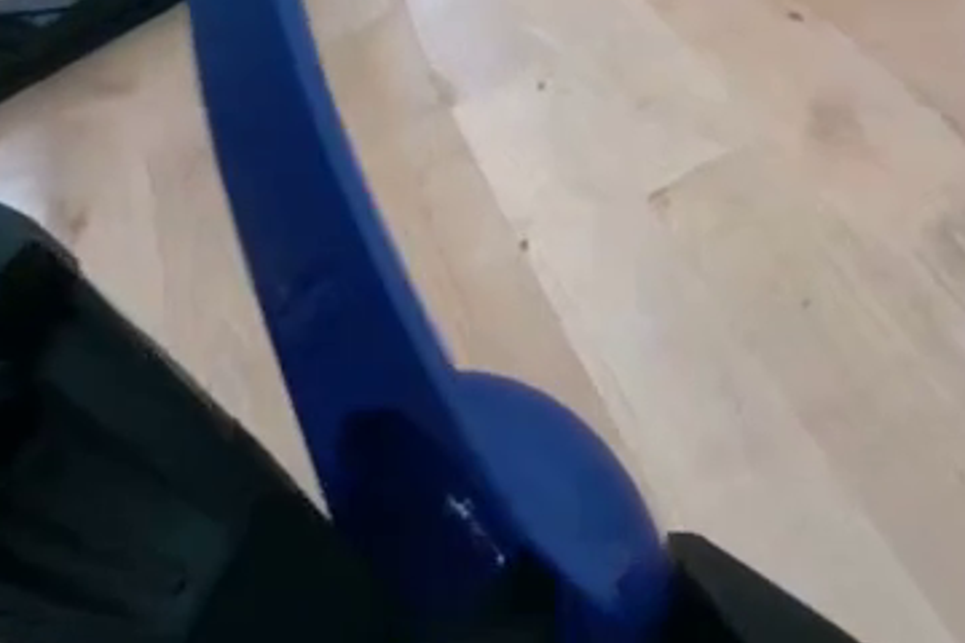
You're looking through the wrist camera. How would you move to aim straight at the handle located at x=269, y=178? left by 3.7 cm, up by 4.8 cm
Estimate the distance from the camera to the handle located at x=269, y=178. around 9.2 cm
